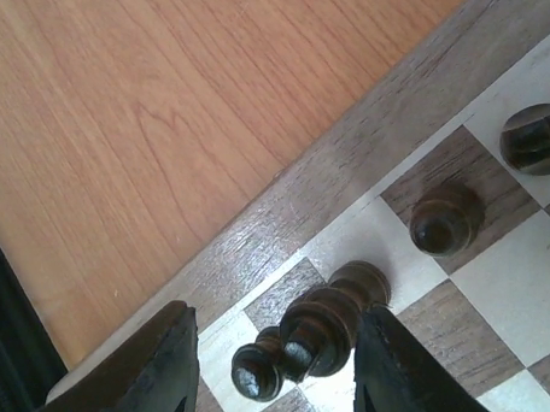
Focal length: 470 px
Is the gripper going to be short of the glossy checkered wooden board at pixel (x=546, y=337) even after moving 1.2 inches in the direction it points?
[1] Yes
[2] No
Answer: [2] No
tell me up or down in the wrist image to point at the glossy checkered wooden board at pixel (x=546, y=337)
[1] down
[2] up
Answer: [1] down
The glossy checkered wooden board at pixel (x=546, y=337) on the left side of the tool?
[1] No
[2] Yes
Answer: [1] No
